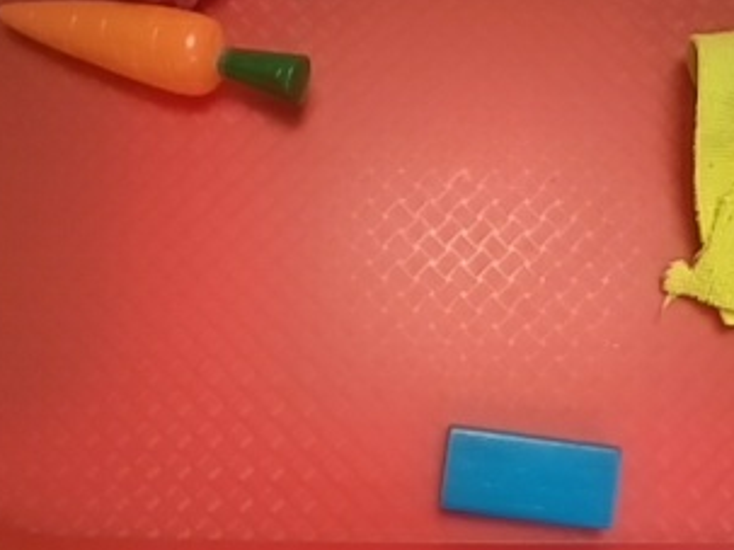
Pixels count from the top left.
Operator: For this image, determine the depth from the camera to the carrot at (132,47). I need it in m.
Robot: 0.31 meters, roughly.
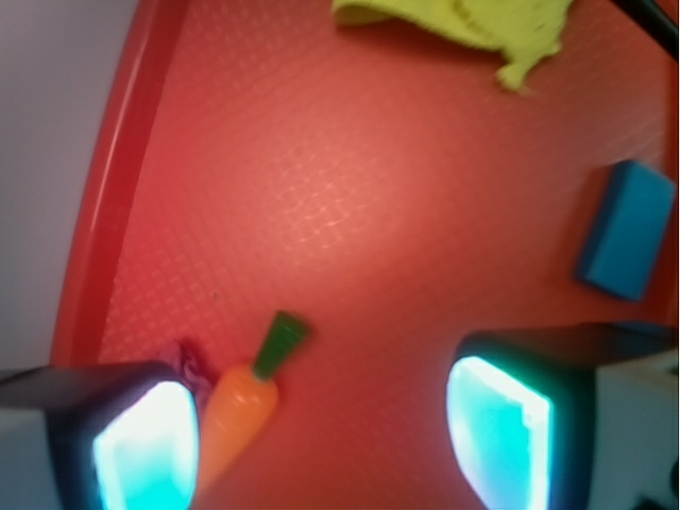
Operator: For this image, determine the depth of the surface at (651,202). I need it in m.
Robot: 0.15 meters, roughly.
